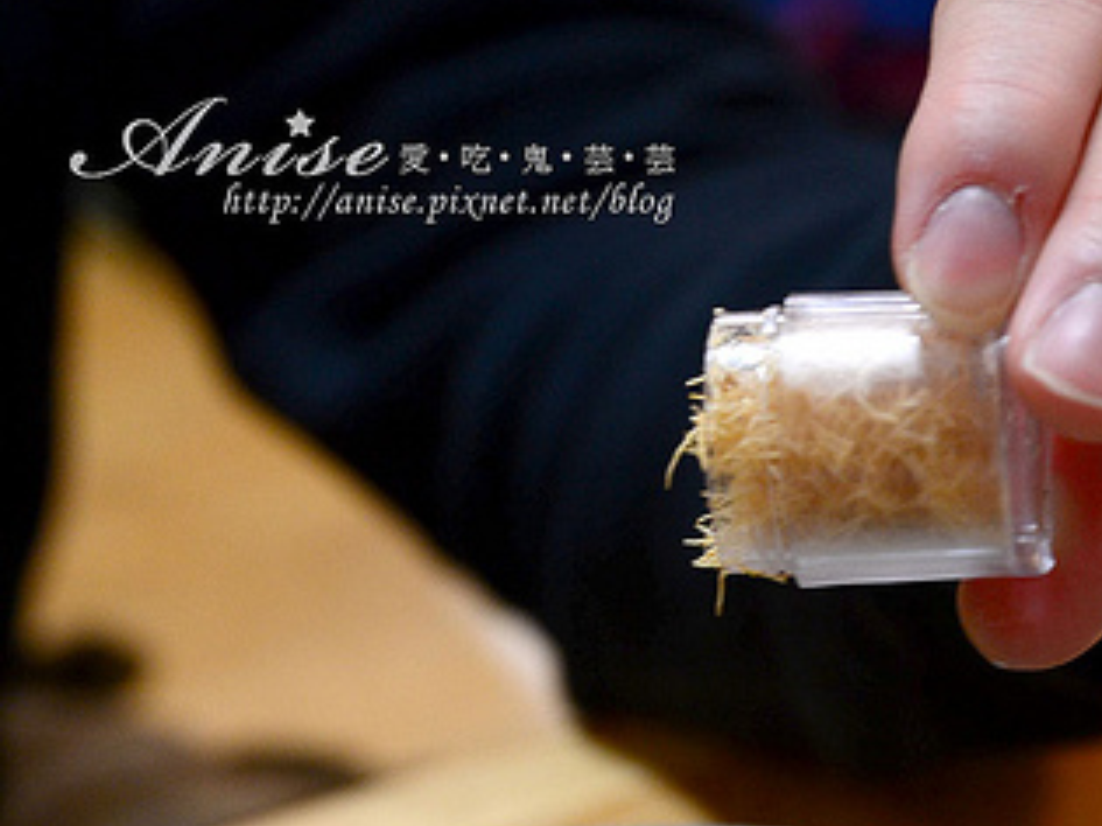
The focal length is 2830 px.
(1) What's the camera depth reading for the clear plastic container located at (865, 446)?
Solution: 0.310 m
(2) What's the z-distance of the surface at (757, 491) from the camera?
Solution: 0.316 m
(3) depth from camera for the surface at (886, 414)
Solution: 0.310 m
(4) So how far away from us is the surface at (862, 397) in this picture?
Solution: 0.311 m
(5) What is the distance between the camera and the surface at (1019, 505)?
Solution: 0.316 m
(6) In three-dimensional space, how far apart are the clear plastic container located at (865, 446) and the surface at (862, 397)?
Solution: 0.006 m
